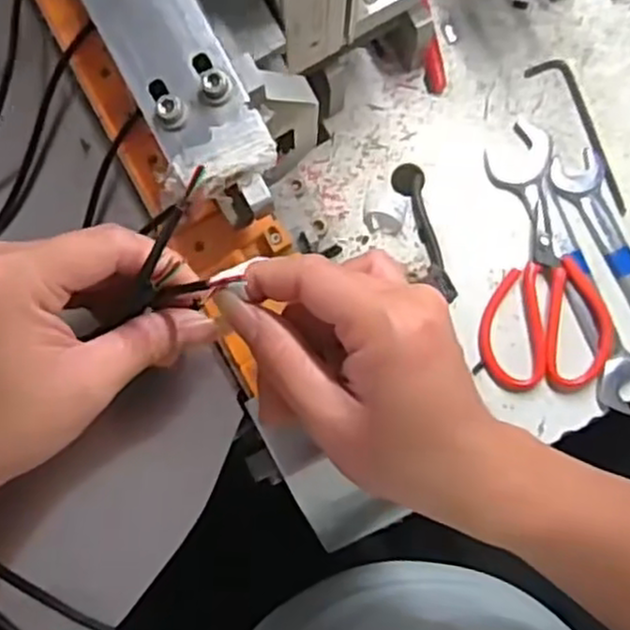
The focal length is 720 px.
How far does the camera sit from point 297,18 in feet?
1.185

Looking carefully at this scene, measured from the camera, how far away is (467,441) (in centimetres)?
27.5

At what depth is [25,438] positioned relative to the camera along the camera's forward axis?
25.2cm

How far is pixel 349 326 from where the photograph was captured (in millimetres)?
268

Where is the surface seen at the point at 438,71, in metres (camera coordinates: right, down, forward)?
(0.078, -0.157, 0.508)

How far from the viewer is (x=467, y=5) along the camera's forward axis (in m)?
0.522

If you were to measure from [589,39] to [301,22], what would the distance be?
242mm

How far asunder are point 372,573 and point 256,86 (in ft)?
1.137

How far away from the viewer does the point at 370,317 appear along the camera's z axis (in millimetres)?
261

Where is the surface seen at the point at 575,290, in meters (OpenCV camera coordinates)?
(0.166, -0.012, 0.488)

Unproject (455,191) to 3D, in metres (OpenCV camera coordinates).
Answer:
(0.091, -0.079, 0.505)

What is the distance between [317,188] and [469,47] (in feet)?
0.453

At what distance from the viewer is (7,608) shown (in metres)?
0.348

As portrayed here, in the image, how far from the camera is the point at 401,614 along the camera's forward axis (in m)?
0.408

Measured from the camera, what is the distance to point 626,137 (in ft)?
1.674
